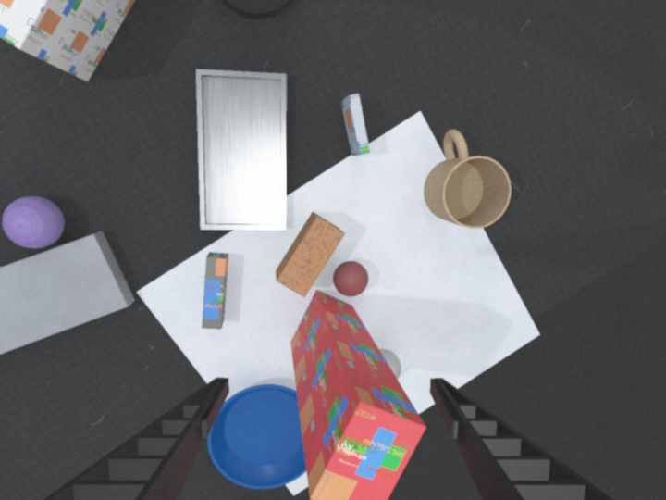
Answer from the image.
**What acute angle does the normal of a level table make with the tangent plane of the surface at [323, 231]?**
90°

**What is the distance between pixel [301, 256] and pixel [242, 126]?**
14.9 cm

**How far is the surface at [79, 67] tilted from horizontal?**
90°

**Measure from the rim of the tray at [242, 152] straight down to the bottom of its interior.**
1.0 cm

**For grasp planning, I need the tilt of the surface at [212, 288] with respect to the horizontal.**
0°

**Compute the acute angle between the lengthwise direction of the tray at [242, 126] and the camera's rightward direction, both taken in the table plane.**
89°

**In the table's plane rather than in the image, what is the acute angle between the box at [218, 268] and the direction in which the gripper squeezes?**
84°

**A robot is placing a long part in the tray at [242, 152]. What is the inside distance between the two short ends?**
14.9 cm

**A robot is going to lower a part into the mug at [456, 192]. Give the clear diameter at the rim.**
6.9 cm

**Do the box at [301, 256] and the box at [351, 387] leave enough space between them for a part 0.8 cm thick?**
Yep

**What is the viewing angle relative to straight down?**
13°

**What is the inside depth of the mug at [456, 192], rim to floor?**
5.5 cm

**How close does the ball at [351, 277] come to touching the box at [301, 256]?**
1.9 cm

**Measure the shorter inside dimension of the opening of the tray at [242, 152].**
7.9 cm

